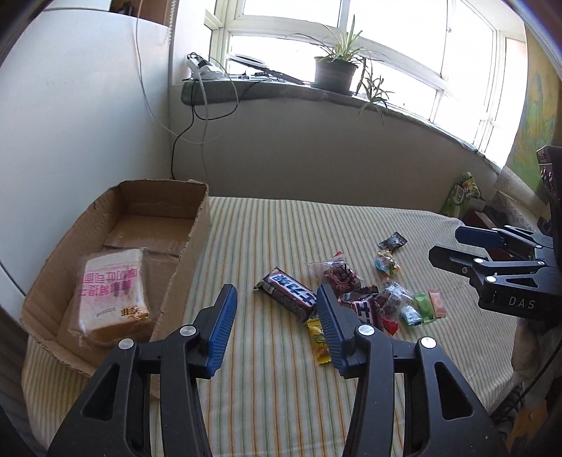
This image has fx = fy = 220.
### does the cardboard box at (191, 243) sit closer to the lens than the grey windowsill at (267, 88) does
yes

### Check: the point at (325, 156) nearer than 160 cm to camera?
yes

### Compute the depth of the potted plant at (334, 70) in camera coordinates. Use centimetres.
That's 50.7 cm.

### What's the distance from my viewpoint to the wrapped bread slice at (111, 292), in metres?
0.155 m.

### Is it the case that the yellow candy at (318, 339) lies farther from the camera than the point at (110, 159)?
no

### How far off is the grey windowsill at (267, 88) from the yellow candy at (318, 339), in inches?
The distance is about 24.5 in.

